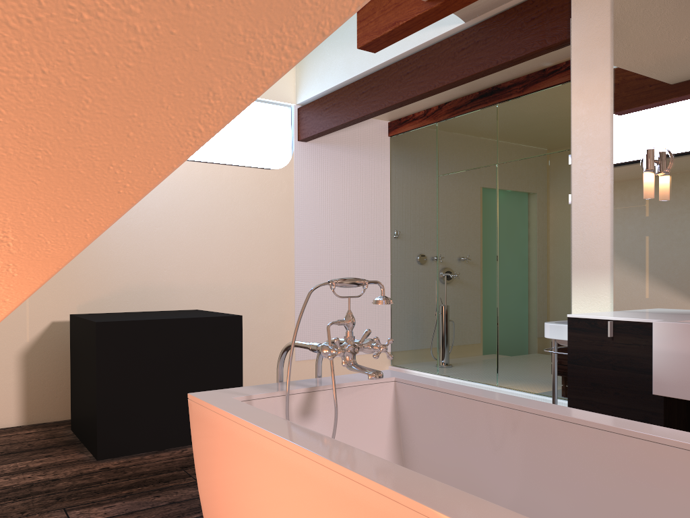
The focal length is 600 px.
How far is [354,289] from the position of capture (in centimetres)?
560

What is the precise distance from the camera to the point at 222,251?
486 cm

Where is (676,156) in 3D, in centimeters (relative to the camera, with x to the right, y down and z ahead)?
(141, -53, 253)

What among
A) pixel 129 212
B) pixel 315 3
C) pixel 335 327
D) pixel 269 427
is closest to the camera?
pixel 315 3

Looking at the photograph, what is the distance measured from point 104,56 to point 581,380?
242cm

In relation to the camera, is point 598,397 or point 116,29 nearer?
point 116,29

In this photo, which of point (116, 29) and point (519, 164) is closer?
point (116, 29)

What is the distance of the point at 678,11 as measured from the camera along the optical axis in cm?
255

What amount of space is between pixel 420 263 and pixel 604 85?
2799mm

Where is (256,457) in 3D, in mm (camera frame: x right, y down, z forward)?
(-219, 432, 1478)

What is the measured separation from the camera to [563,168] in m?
4.21

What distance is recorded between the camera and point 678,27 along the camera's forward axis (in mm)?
2543

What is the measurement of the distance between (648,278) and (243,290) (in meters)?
3.20

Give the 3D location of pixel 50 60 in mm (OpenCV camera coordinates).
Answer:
(-233, -176, 472)

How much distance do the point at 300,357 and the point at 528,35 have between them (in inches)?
125

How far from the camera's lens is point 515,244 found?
15.0 feet

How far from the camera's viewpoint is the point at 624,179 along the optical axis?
8.94 ft

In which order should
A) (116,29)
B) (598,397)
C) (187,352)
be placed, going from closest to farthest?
(116,29) < (598,397) < (187,352)

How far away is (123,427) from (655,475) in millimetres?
2840

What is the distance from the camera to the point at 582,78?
2932mm

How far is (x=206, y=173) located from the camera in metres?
4.80

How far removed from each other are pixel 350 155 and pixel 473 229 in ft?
4.66

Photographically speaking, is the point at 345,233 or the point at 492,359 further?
the point at 345,233
